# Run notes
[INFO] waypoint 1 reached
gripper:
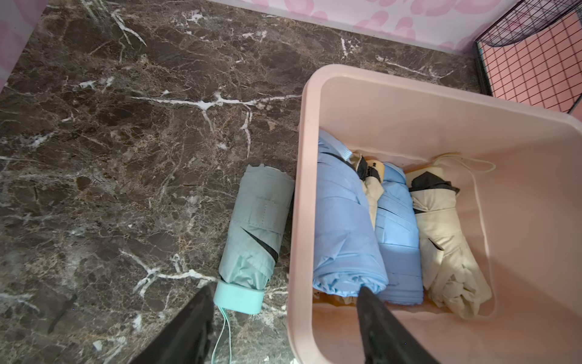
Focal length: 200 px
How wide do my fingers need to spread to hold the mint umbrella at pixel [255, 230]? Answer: 6.3 cm.
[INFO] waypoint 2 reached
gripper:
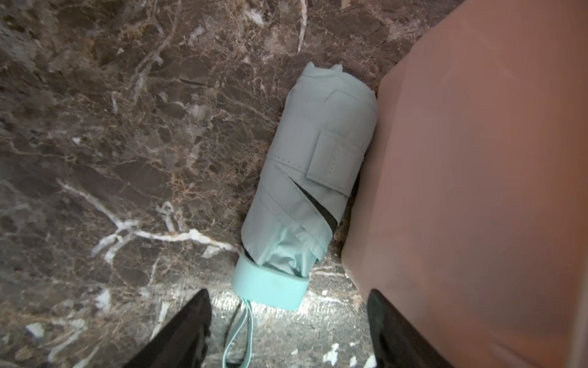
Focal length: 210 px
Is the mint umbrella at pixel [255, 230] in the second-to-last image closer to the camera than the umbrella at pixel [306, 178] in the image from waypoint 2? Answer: Nope.
